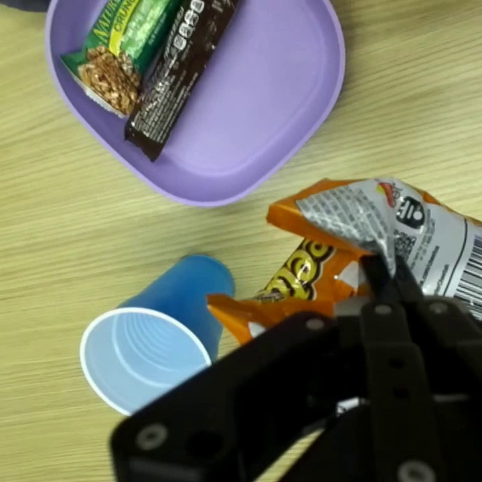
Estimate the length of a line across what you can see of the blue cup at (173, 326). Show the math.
Actual span ≈ 13.3 cm
Edge pixels: (90, 384), (233, 285)
Apparent span = sqrt((233 - 90)^2 + (384 - 285)^2) = 174 px
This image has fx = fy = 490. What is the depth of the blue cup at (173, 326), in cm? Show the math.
Distance = focal length * actual span / apparent span = 490 * 13.3 / 174 = 37.5 cm
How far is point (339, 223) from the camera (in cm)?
17.2
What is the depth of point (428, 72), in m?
0.341
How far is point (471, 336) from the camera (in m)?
0.116
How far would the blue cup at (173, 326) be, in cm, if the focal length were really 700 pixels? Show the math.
Distance = focal length * actual span / apparent span = 700 * 13.3 / 174 = 53.5 cm
